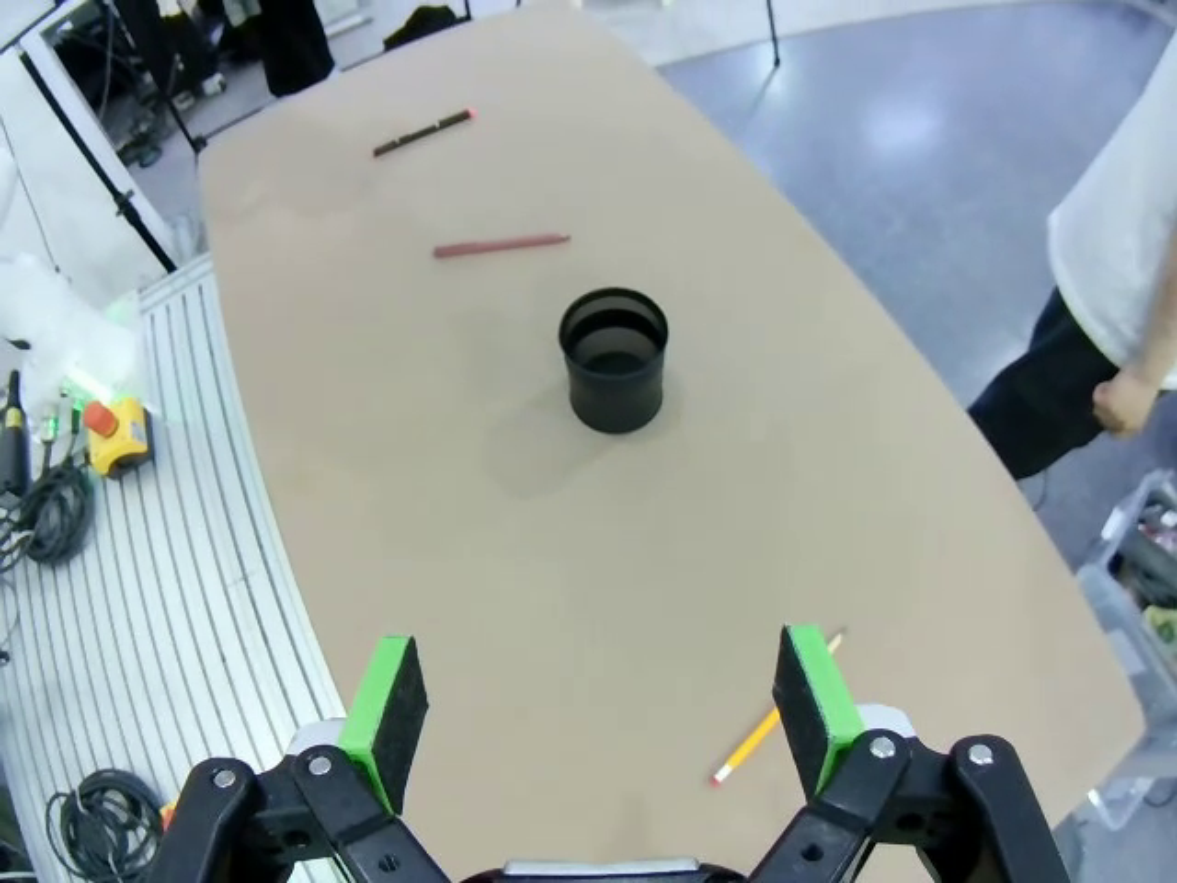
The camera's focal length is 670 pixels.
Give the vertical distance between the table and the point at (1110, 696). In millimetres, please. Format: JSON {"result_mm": 0}
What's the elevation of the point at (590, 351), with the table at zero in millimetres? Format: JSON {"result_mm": 26}
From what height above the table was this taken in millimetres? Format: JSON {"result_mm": 518}
